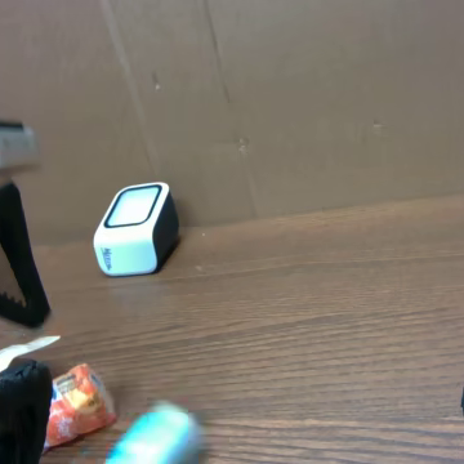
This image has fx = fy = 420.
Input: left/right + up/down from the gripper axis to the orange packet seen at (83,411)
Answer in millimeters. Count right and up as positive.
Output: (-140, -183)
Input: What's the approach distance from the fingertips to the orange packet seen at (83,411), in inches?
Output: 6.1
